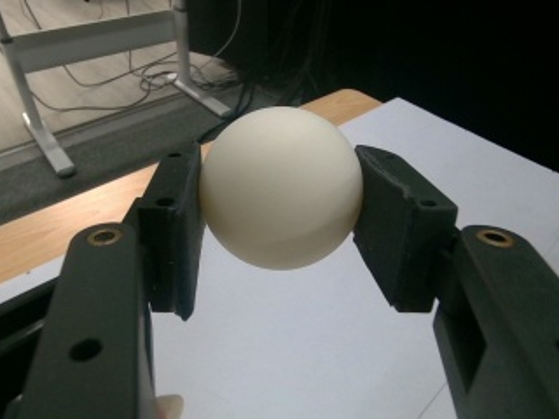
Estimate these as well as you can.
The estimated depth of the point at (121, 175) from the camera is 151.1 centimetres.
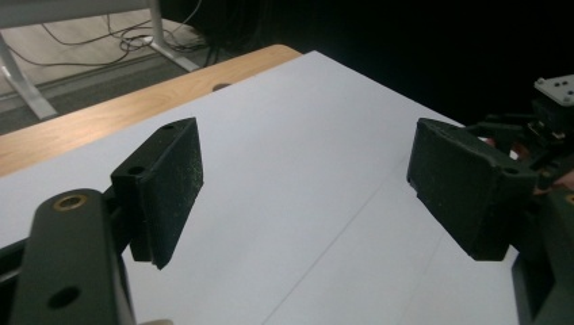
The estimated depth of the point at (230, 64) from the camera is 60.9 centimetres.
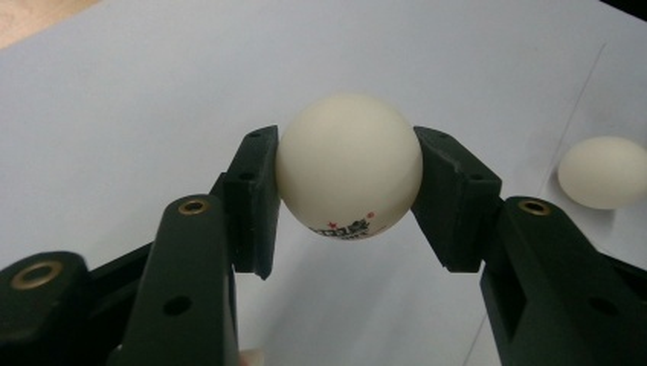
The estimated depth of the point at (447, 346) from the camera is 14.8 centimetres.
